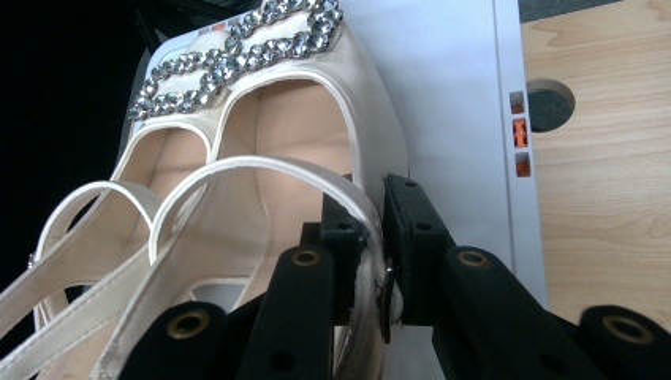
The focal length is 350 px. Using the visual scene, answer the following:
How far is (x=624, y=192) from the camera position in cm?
25.5

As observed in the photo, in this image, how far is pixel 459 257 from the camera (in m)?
0.071

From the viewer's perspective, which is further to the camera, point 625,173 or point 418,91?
point 625,173

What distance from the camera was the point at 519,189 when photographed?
13.3 cm

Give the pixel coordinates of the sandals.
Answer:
[269,149]

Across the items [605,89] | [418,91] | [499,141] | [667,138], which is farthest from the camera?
[605,89]

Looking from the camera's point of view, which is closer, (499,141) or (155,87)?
(499,141)

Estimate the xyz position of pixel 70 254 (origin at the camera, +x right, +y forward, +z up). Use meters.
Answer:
(-0.118, 0.153, -0.029)

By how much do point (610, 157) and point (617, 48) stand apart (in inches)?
3.68

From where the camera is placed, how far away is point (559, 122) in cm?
28.4

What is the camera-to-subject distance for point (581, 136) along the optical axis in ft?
0.901

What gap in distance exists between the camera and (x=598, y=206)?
25.9 centimetres

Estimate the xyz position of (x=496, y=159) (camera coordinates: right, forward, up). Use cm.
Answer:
(6.6, 14.0, 1.2)

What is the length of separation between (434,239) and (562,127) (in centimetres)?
27.3

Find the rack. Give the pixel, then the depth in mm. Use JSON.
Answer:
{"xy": [442, 95], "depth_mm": 158}

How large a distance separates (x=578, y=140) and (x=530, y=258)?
203 millimetres

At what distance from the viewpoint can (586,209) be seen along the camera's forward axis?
262 mm

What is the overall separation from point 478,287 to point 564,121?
28.5 cm

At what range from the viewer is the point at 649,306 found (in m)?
0.235
